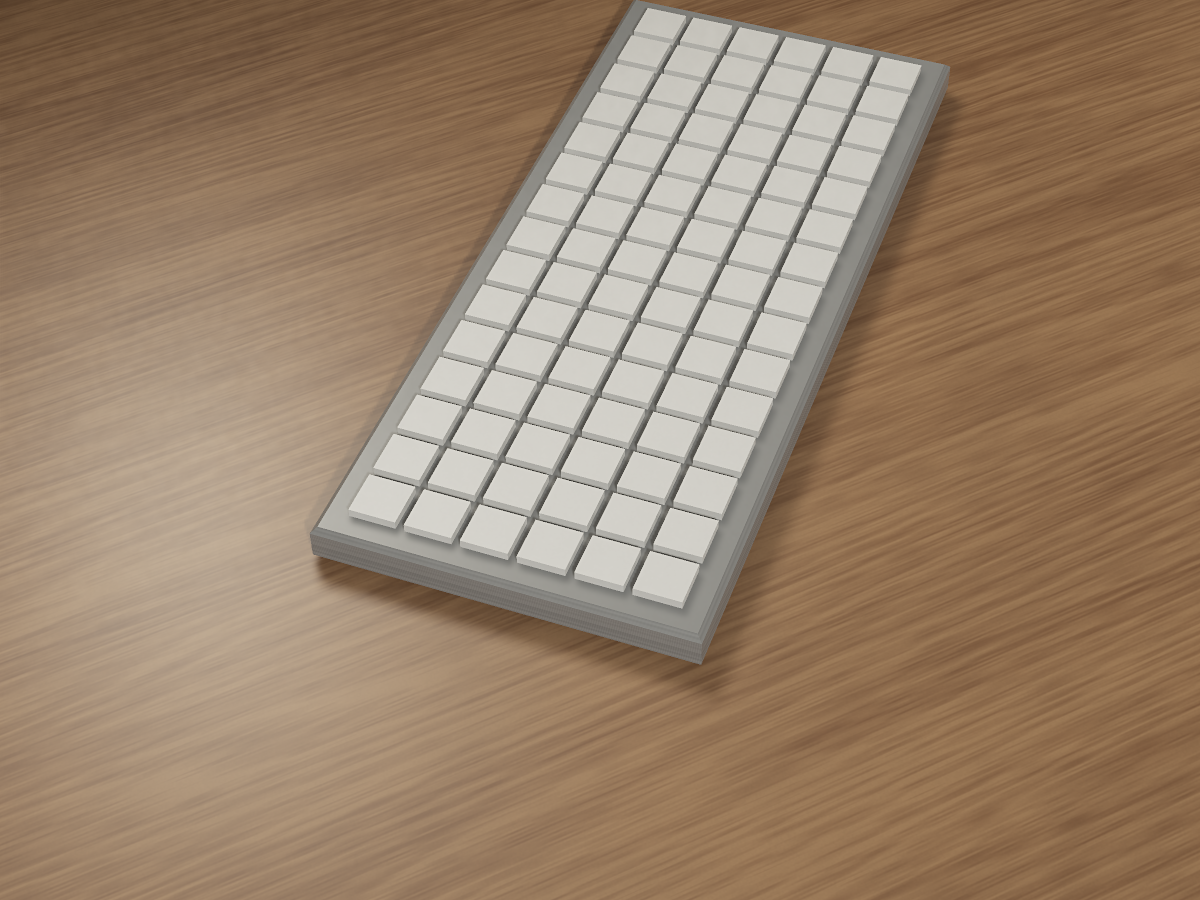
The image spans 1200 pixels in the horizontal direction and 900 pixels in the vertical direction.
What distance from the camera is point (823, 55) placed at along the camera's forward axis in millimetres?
871

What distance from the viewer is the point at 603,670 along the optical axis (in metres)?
0.68

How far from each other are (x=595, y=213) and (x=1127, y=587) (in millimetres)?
232

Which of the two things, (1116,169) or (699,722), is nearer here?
(699,722)

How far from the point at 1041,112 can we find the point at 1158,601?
0.24 meters

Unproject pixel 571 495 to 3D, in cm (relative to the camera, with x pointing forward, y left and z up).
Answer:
(71.0, 0.9, -1.4)

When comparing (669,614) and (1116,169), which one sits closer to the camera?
(669,614)

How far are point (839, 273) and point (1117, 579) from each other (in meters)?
0.15

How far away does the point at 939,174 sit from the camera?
0.84m

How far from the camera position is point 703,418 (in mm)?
735

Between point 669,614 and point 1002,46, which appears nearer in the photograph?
point 669,614

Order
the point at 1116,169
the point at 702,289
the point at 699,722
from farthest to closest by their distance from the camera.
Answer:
1. the point at 1116,169
2. the point at 702,289
3. the point at 699,722

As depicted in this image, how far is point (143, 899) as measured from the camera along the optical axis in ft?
2.07

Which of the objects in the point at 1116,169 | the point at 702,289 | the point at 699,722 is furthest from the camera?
the point at 1116,169

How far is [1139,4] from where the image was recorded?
915mm

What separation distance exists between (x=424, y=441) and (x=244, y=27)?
0.854 ft

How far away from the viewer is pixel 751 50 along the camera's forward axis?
34.18 inches

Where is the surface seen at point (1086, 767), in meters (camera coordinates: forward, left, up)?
(0.658, -0.142, -0.093)

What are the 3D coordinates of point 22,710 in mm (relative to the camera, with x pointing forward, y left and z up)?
(676, 174, -78)

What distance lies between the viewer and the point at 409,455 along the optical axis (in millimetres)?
723

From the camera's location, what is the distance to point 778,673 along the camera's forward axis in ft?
2.24

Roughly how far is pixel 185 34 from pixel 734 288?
275 millimetres

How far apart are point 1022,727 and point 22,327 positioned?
372 millimetres
